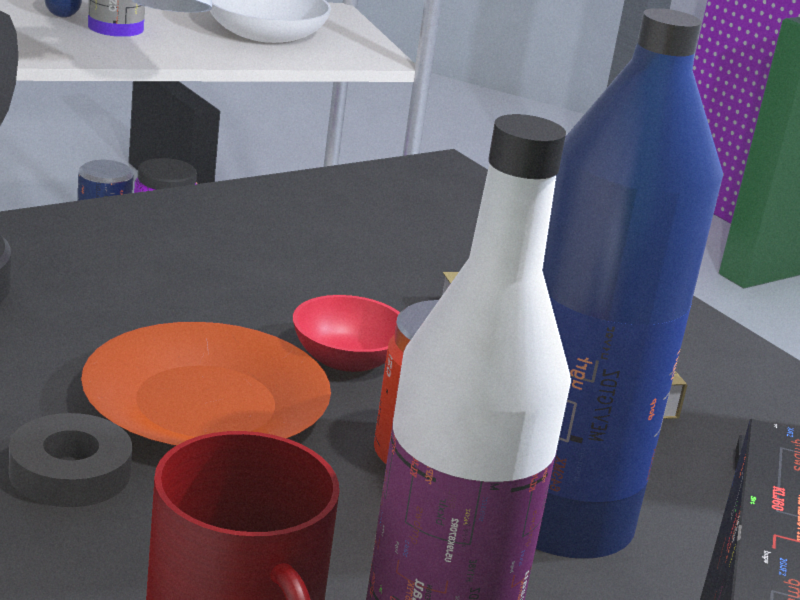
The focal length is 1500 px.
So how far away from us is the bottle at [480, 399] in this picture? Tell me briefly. Around 640 millimeters.
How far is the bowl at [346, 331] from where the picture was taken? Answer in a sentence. The depth is 1065 millimeters.
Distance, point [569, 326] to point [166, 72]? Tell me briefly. About 933 millimeters, straight-line.
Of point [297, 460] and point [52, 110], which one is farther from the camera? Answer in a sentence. Point [52, 110] lies farther out.
